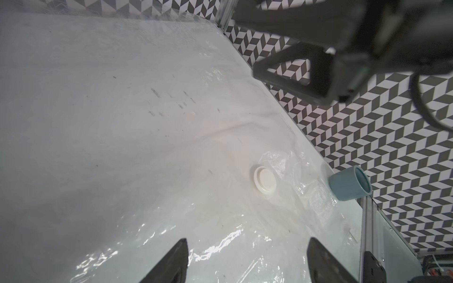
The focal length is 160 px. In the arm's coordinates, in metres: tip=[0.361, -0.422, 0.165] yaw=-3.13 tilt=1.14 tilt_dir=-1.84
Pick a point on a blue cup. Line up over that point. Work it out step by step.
Blue cup: at (350, 183)
Spot straight below the gripper: (173, 248)
Offset right in the image ≈ 0.387 m
Offset up in the image ≈ 0.134 m
Image right, in the arm's axes = (cos(yaw), sin(yaw)) = (cos(-3.13), sin(-3.13)) = (-1.000, -0.012)
Image up, in the arm's axes = (-sin(yaw), cos(yaw)) = (0.012, -1.000)
Move = offset right × image right + offset up × image up = 0.387 × (-1.000, -0.012) + 0.134 × (0.012, -1.000) = (-0.385, -0.139) m
Target = tip + move = (0.361, -0.422) + (-0.385, -0.139) = (-0.024, -0.561) m
Distance to move = √((-0.385)² + (-0.139)²) = 0.409 m
Lined up to begin with (within 0.02 m)? 0.409 ≥ 0.02, so no
